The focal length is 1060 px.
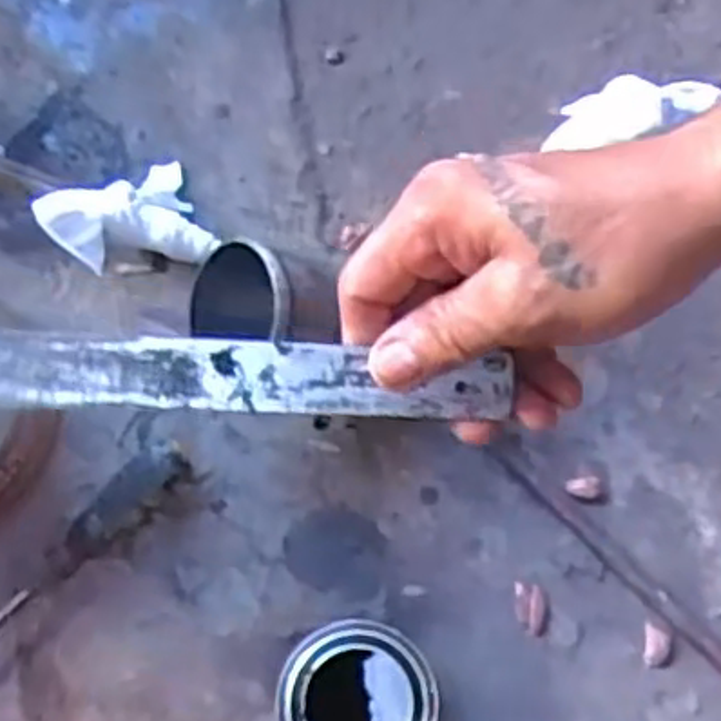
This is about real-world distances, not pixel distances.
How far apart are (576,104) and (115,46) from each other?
0.326 m

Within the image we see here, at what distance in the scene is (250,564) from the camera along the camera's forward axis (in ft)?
2.045

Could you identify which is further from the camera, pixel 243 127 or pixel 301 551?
pixel 243 127

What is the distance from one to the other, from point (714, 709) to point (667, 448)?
150mm

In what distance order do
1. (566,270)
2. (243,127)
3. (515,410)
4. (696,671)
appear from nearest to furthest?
(566,270) < (515,410) < (696,671) < (243,127)

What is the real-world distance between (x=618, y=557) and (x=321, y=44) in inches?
15.66

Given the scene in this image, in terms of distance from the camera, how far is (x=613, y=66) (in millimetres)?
709

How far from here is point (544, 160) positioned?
1.060ft

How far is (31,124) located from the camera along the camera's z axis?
0.731m

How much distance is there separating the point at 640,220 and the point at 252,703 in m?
0.411

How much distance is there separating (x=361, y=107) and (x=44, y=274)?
9.35 inches

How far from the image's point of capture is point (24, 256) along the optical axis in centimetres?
69.9

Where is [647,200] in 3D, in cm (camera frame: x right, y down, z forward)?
(8.4, -4.7, 30.8)

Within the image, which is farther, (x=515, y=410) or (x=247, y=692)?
(x=247, y=692)

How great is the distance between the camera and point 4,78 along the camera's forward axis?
743mm

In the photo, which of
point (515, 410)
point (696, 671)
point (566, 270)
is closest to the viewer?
point (566, 270)

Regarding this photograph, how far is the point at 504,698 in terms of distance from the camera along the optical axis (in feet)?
1.949

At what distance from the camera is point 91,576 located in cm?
63.6

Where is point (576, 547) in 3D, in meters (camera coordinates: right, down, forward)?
(0.128, 0.111, 0.623)

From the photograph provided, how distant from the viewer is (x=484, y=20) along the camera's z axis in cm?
72.9

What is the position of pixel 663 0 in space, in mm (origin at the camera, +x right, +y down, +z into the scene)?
(211, -251, 728)

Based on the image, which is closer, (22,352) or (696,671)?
(22,352)

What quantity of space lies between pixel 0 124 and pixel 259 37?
0.619ft
